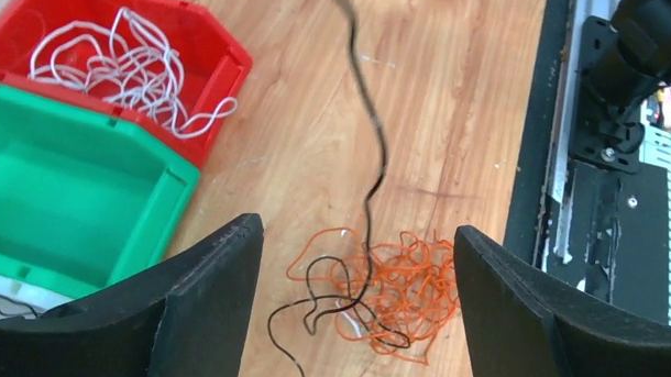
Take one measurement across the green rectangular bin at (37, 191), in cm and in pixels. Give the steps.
Actual size ≈ 12.3 cm
Edges: (7, 276), (59, 103)
Size in the image = √((59 - 7)² + (276 - 103)²) = 181 px
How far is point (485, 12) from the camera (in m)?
0.545
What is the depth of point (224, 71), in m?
0.412
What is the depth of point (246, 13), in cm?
49.5
